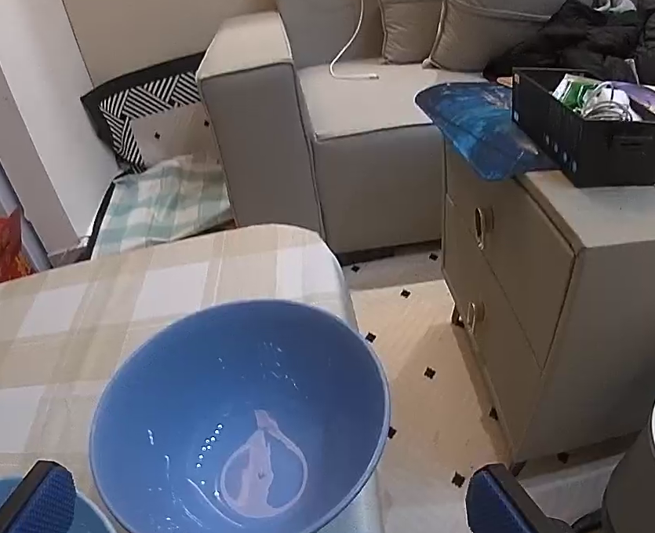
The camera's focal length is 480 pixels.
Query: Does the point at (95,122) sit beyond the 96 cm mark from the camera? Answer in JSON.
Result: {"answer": true}
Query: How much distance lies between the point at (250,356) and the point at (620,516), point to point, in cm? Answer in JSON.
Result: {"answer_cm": 44.6}
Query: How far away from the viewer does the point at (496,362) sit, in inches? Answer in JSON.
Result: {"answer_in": 26.6}
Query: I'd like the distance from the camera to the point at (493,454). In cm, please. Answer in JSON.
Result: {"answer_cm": 74.1}
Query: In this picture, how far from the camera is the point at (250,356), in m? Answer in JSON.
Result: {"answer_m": 0.312}
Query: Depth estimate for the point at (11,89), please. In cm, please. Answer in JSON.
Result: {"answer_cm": 98.9}
